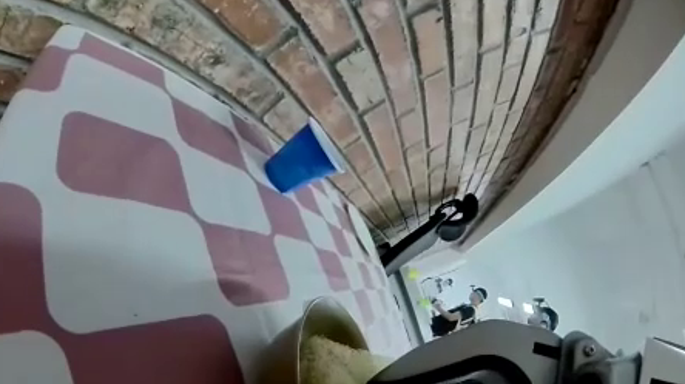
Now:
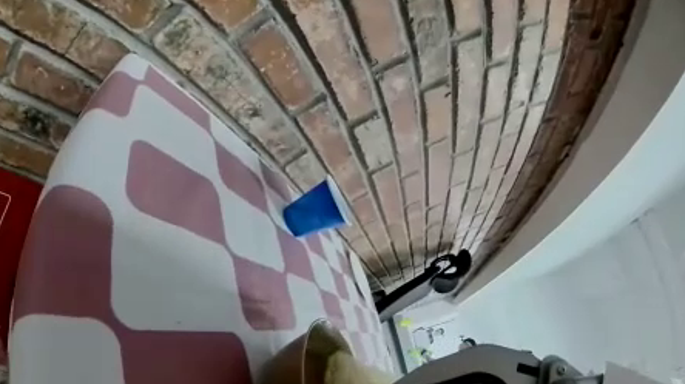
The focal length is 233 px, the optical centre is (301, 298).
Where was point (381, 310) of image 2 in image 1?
[387, 264]
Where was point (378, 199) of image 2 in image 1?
[373, 143]
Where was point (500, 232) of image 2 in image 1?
[507, 173]
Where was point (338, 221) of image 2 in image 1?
[329, 169]
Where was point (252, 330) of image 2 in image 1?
[234, 308]
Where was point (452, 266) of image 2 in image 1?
[458, 211]
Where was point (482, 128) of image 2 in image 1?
[481, 59]
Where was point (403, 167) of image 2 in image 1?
[397, 105]
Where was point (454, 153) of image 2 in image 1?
[453, 87]
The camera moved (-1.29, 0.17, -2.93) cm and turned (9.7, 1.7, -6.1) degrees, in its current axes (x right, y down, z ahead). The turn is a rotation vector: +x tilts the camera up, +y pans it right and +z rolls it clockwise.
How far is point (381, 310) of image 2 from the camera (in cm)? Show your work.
Same point in image 1: (387, 264)
Lens distortion: small
With the camera's turn undone = (387, 264) rotated by (-9.7, -1.7, 6.1) degrees = (380, 313)
Shift in y = 313 − 310 = 3 px, too small to triangulate
Estimated depth ≈ 86.9 cm
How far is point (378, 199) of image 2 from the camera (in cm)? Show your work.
Same point in image 1: (373, 143)
Lens distortion: too large to triangulate
Estimated depth ≈ 49.7 cm
